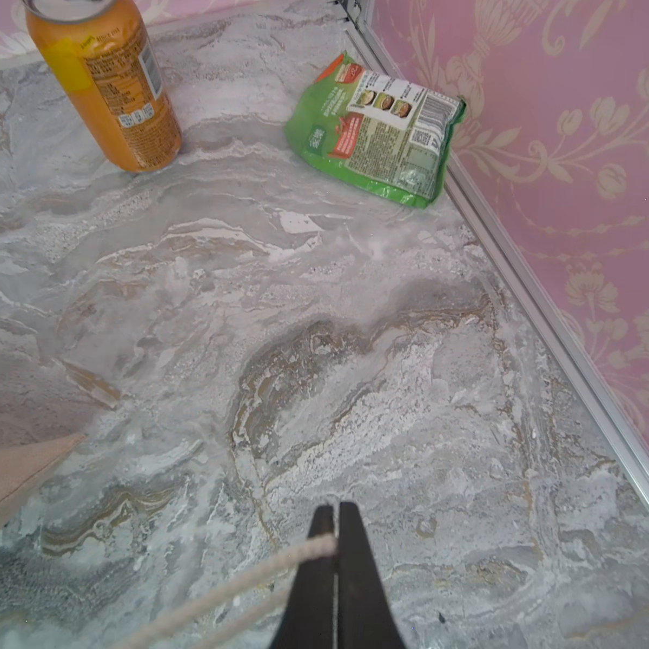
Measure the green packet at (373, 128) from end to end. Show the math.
Actual span ≈ 14.3 cm
Edges: (301, 100), (447, 157)
Apparent span = √((447 − 301)² + (157 − 100)²) = 157 px
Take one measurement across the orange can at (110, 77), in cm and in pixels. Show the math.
Actual span ≈ 6.0 cm
Edges: (66, 92), (155, 62)
Apparent span = √((155 − 66)² + (92 − 62)²) = 94 px
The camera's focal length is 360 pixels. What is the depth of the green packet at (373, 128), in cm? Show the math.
Depth = focal length × actual span / apparent span = 360 × 14.3 / 157 = 32.8 cm
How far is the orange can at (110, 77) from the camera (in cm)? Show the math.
Depth = focal length × actual span / apparent span = 360 × 6.0 / 94 = 23.0 cm
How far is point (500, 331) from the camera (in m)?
0.293
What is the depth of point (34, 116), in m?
0.322
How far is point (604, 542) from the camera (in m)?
0.248
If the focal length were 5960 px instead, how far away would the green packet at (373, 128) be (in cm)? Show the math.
Depth = focal length × actual span / apparent span = 5960 × 14.3 / 157 = 542.9 cm
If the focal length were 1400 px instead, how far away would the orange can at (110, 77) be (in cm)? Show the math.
Depth = focal length × actual span / apparent span = 1400 × 6.0 / 94 = 89.4 cm
